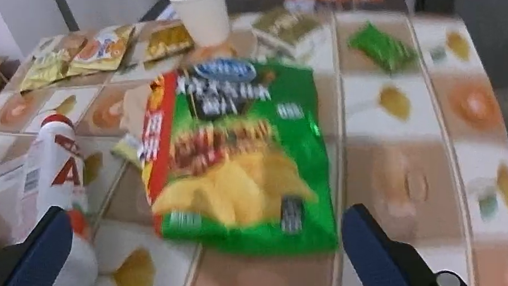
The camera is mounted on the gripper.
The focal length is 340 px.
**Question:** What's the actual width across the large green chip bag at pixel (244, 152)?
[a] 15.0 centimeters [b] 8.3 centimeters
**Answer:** [a] 15.0 centimeters

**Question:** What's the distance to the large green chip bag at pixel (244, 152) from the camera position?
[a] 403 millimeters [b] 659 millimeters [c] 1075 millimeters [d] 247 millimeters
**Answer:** [d] 247 millimeters

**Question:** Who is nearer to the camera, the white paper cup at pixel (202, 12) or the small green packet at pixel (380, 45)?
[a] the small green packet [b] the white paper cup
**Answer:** [a] the small green packet

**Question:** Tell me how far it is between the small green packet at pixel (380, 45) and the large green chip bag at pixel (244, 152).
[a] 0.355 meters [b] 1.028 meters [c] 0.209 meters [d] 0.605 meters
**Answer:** [c] 0.209 meters

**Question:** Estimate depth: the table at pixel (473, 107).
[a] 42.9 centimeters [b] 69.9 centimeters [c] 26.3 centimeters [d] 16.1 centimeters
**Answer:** [c] 26.3 centimeters

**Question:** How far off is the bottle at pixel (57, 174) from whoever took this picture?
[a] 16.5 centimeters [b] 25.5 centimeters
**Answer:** [b] 25.5 centimeters

